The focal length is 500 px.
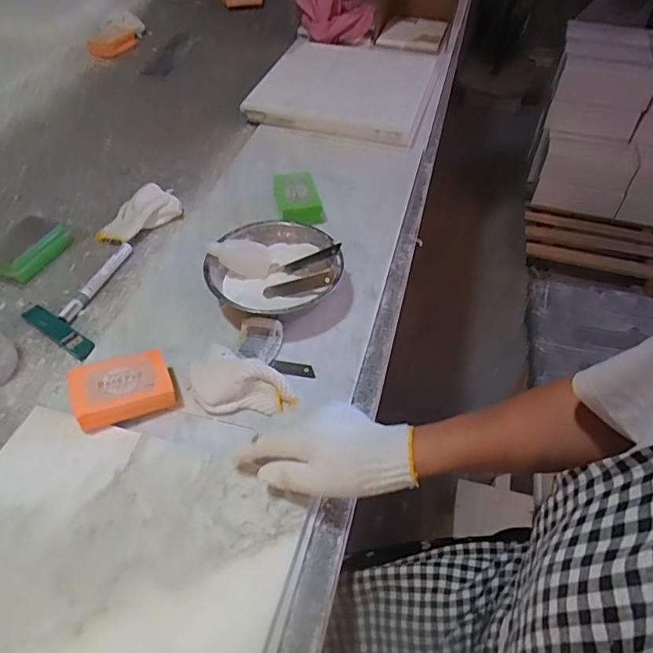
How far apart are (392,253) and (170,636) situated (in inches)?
19.97

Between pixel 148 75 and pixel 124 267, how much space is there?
2.050 feet

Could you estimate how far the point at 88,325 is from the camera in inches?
24.36

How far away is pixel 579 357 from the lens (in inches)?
28.94

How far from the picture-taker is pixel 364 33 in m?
1.124

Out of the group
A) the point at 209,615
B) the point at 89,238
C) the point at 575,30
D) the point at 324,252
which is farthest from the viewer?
the point at 575,30

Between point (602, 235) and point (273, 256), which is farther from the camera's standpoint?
point (602, 235)

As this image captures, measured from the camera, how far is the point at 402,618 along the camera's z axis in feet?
1.469

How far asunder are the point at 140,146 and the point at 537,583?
894mm

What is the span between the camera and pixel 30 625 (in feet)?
1.249

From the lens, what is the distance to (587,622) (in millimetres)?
206

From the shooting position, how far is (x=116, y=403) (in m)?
0.489

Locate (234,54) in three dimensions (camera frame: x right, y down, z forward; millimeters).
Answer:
(-209, -619, 1172)

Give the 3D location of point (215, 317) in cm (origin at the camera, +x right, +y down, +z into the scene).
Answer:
(-13.5, -0.9, 61.5)

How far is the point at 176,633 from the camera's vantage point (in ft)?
1.234

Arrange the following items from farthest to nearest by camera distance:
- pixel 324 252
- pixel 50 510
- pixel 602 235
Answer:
pixel 602 235, pixel 324 252, pixel 50 510

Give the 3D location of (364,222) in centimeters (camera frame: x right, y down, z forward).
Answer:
(5.7, -15.1, 73.4)

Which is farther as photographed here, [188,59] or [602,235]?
[602,235]

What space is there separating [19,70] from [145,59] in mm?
251

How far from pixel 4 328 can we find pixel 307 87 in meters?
0.775

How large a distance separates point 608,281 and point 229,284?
5.184 feet

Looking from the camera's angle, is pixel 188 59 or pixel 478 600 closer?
pixel 478 600

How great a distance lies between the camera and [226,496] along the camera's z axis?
451 mm
